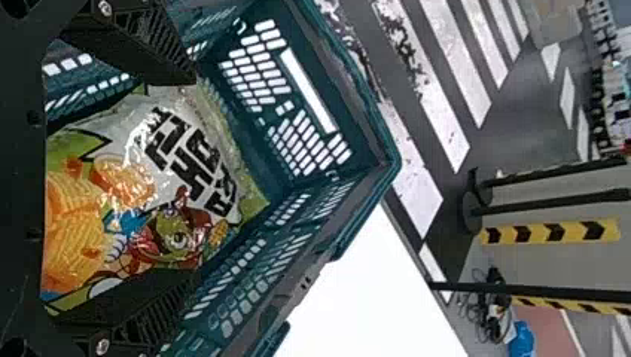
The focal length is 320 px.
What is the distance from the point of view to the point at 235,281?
0.868 ft

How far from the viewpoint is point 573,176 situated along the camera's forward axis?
2.463 metres

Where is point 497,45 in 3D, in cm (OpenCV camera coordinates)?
(212.3, -153.8, 373.2)

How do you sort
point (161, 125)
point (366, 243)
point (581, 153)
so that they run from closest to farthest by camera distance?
point (161, 125) < point (366, 243) < point (581, 153)

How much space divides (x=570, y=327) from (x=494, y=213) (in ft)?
8.167

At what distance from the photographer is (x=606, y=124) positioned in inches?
281.68

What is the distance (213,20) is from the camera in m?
0.260

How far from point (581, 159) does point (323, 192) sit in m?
7.282

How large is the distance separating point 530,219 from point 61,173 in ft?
8.822

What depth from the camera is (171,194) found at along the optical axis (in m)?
0.257

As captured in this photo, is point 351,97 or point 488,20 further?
point 488,20

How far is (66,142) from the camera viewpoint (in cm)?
22.1

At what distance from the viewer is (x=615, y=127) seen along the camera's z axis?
7076 millimetres

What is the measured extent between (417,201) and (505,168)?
168.8 centimetres

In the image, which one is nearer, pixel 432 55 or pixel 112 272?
pixel 112 272

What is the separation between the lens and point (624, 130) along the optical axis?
700.9cm

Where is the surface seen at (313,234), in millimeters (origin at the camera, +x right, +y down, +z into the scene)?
(-2, 46, 258)
